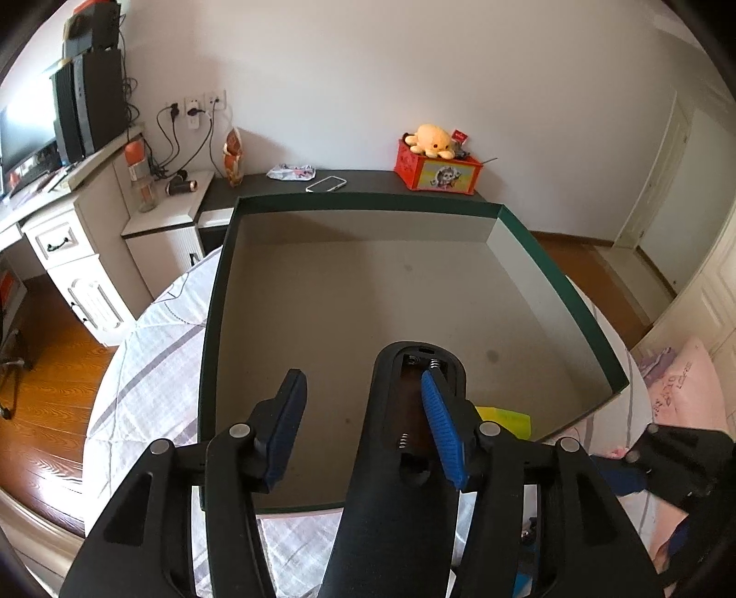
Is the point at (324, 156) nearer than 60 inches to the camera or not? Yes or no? Yes.
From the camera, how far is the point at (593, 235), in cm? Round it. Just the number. 198
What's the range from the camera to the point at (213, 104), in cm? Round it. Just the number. 77
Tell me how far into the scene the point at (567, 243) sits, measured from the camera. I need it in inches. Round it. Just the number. 77
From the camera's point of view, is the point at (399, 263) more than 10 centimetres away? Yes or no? Yes.
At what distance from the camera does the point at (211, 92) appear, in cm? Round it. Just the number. 74
